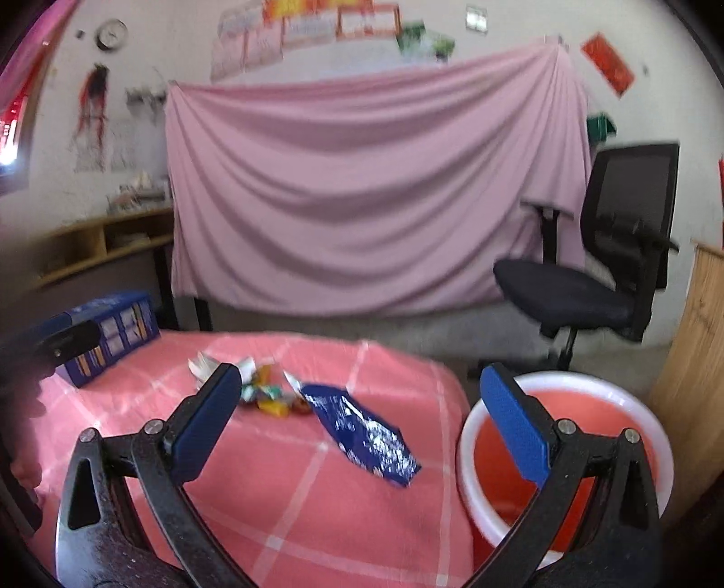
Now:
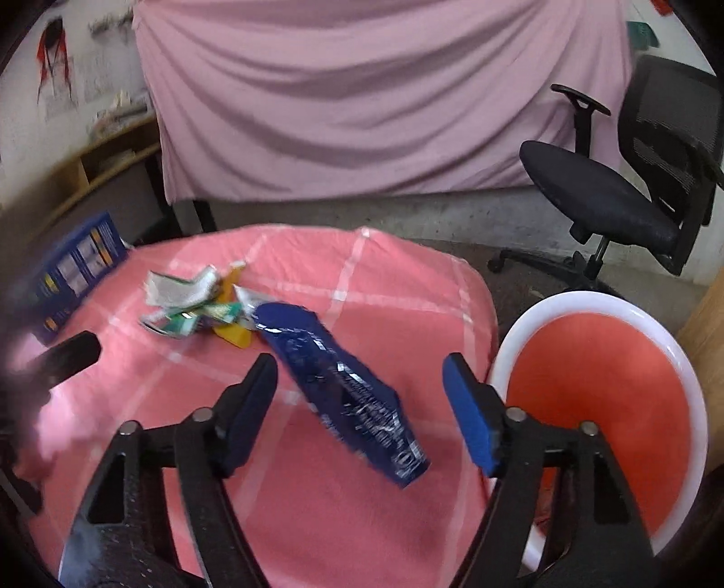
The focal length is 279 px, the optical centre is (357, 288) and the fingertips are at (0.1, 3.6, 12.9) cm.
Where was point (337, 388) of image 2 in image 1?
[360, 429]
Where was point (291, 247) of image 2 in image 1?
[310, 351]
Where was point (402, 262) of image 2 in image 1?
[395, 365]
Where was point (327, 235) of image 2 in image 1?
[336, 345]
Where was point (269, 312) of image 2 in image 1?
[315, 389]
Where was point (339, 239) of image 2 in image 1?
[346, 347]
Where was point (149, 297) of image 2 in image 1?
[197, 372]
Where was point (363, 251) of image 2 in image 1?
[365, 357]
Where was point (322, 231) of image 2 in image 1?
[332, 341]
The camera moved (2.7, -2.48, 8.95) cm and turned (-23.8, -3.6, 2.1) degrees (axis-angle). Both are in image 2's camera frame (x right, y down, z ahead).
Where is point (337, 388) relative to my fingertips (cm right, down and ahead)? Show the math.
Same point in image 1: (360, 429)
Lens distortion: too large to triangulate
Estimated depth ≈ 11.3 cm
Right of the camera ≈ -0.9 cm
Down from the camera ≈ 4.2 cm
From the fingertips = (right, down, depth) − fingertips = (-0.9, 4.2, 11.3) − (0.1, 3.6, 12.9) = (-1.0, 0.6, -1.6) cm
Is that point where the fingertips would close? yes
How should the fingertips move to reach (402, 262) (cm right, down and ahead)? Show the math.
Same point in image 1: (395, 365)
Lens distortion: too large to triangulate
Estimated depth ≈ 24.9 cm
Right of the camera = (x − centre x) × depth / focal length = (402 − 357) × 24.9 / 279 = 4.0 cm
Down from the camera = (y − centre y) × depth / focal length = (262 − 288) × 24.9 / 279 = -2.3 cm
From the fingertips = (right, down, depth) − fingertips = (4.0, -2.3, 24.9) − (0.1, 3.6, 12.9) = (3.9, -5.9, 12.0) cm
Is that point where the fingertips would close? no
